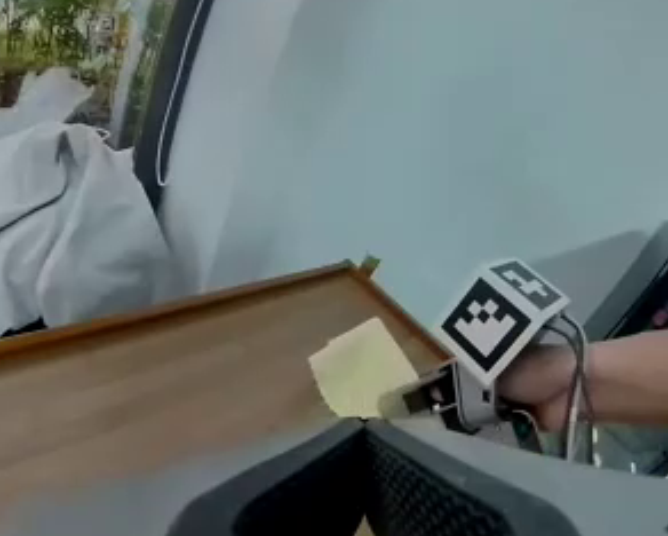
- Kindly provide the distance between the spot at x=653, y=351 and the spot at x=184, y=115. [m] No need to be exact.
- Straight line: 0.72 m.
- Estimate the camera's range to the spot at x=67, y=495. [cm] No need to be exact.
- That's 18 cm.
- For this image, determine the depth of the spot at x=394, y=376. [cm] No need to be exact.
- 34 cm from the camera.
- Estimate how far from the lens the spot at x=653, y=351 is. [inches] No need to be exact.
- Looks like 8 in.
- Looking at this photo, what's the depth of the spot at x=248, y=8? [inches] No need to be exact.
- 17 in or so.
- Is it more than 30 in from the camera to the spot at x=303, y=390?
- Nope.
